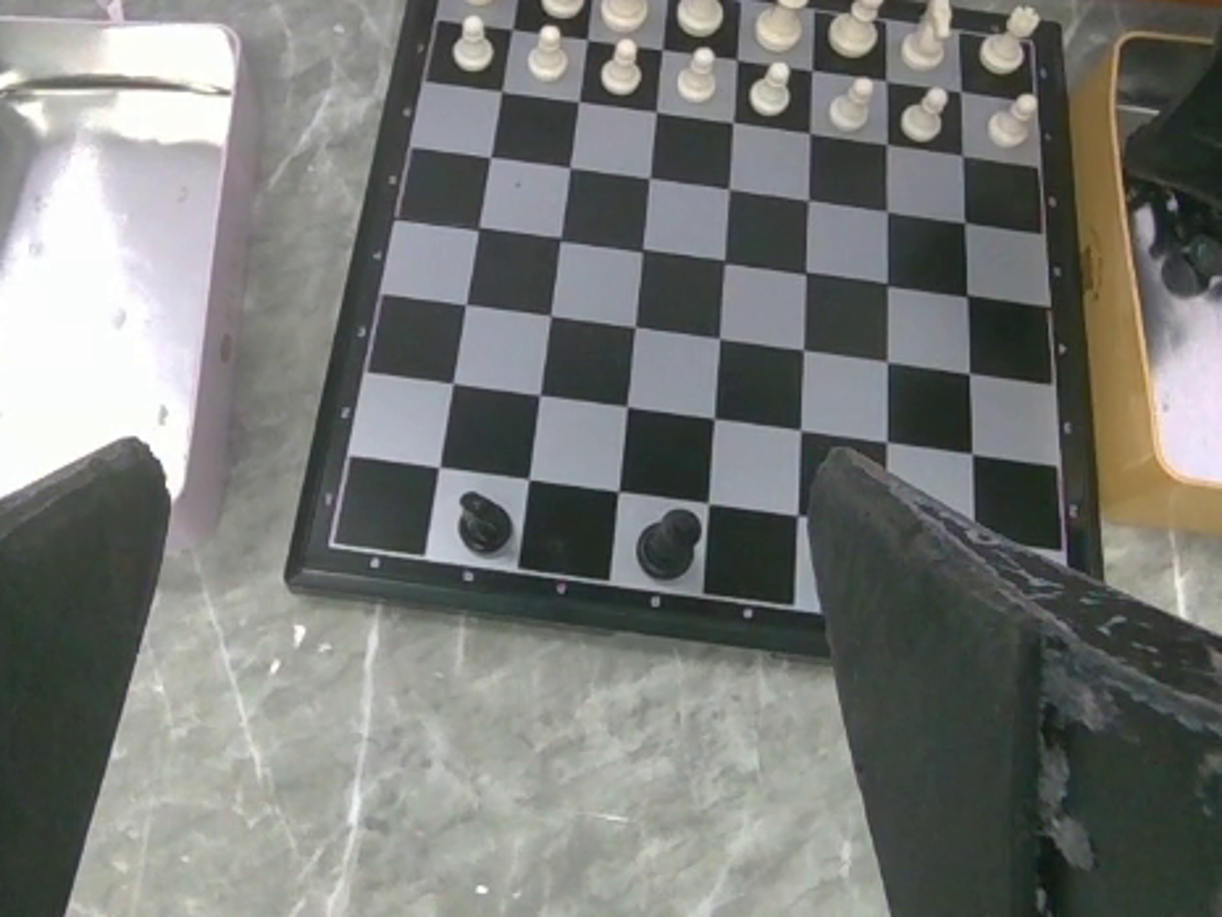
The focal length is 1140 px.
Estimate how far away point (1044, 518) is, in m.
0.401
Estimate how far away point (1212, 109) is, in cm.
40.6
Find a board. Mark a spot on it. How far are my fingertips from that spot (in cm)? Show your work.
Where the fingertips would meet: at (484, 463), depth: about 14.9 cm
Board: at (684, 295), depth: about 42.9 cm
Forward = object depth - fingertip depth = 42.9 - 14.9 = 28.0 cm
Right of the fingertips: about 6.4 cm
Down from the fingertips: about -3.0 cm
Total distance = sqrt(forward^2 + right^2 + down^2) = sqrt(28.0^2 + 6.4^2 + (-3.0)^2) = 28.9 cm
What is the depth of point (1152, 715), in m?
0.067
